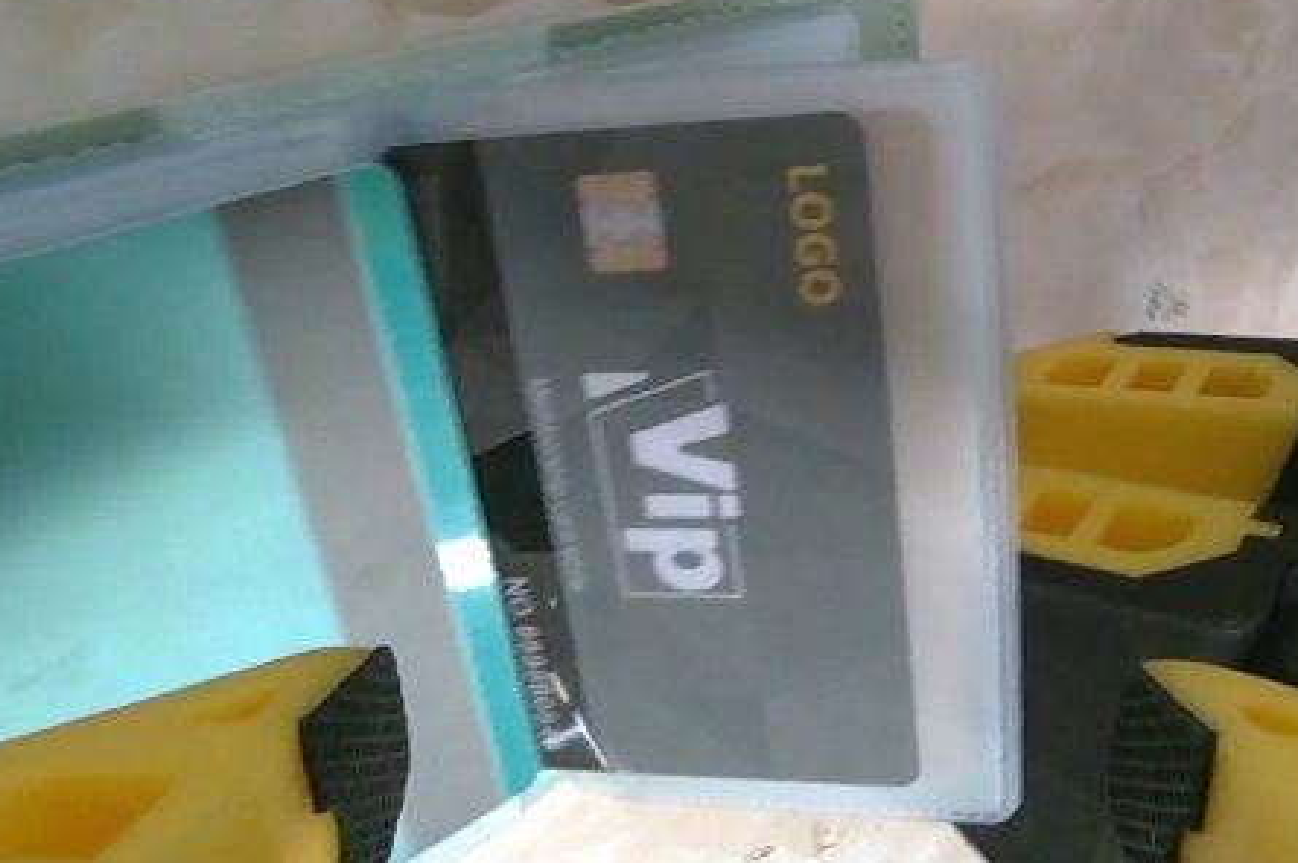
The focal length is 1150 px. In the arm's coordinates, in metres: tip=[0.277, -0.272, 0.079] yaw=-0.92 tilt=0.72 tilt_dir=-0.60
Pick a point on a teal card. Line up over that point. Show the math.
Teal card: pixel (71, 485)
Spot straight below the gripper: (451, 490)
Gap right in the picture ≈ -0.039 m
Gap up in the picture ≈ 0.010 m
Picture right, in the arm's axes = (cos(yaw), sin(yaw)) = (cos(-0.92), sin(-0.92)) = (0.606, -0.796)
Picture up, in the arm's axes = (-sin(yaw), cos(yaw)) = (0.796, 0.606)
Move = gap right × picture right + gap up × picture up = -0.039 × (0.606, -0.796) + 0.010 × (0.796, 0.606) = (-0.016, 0.037) m
Target = tip + move = (0.277, -0.272) + (-0.016, 0.037) = (0.261, -0.235) m
Distance to move = √((-0.016)² + 0.037²) = 0.040 m
Lined up before the move (within 0.02 m)? 0.040 ≥ 0.02, so no
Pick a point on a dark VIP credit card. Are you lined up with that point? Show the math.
Dark VIP credit card: pixel (713, 430)
Spot straight below the gripper: (451, 490)
Gap right in the picture ≈ 0.019 m
Gap up in the picture ≈ 0.010 m
Picture right, in the arm's axes = (cos(yaw), sin(yaw)) = (cos(-0.92), sin(-0.92)) = (0.606, -0.796)
Picture up, in the arm's axes = (-sin(yaw), cos(yaw)) = (0.796, 0.606)
Move = gap right × picture right + gap up × picture up = 0.019 × (0.606, -0.796) + 0.010 × (0.796, 0.606) = (0.019, -0.009) m
Target = tip + move = (0.277, -0.272) + (0.019, -0.009) = (0.296, -0.281) m
Distance to move = √(0.019² + (-0.009)²) = 0.021 m
Lined up (within 0.02 m)? 0.021 ≥ 0.02, so no
